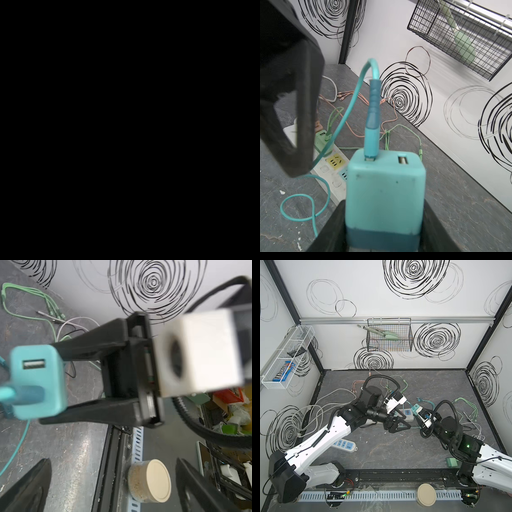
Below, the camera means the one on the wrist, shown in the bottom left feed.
1. Relative move from jaws to the plug @ (37, 382) (millimetres)? Use signs: + is right and up and forward.
[-43, 48, 15]
